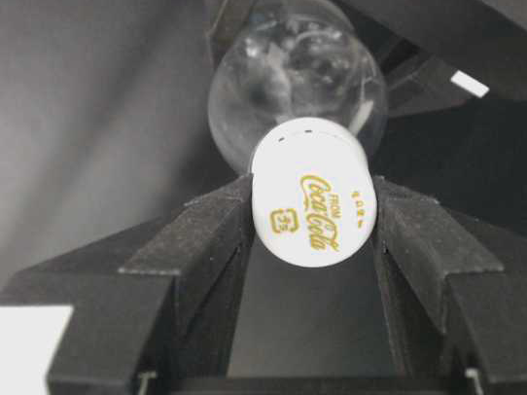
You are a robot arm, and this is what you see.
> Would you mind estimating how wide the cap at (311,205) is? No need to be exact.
Probably around 0.03 m.
